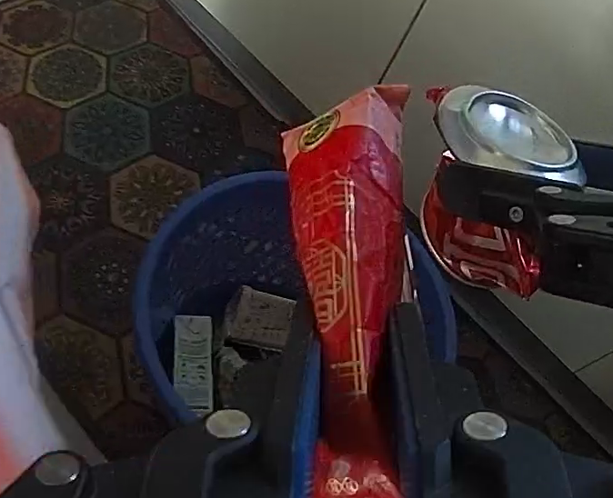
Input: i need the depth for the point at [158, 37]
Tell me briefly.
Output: I'd estimate 84 centimetres.
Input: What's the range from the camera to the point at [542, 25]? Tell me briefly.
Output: Roughly 41 centimetres from the viewpoint.
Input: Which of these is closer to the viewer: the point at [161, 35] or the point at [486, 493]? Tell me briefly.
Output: Should be the point at [486, 493].
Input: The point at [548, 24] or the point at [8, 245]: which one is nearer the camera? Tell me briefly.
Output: That's the point at [8, 245].
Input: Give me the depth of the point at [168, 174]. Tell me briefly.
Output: The depth is 73 centimetres.
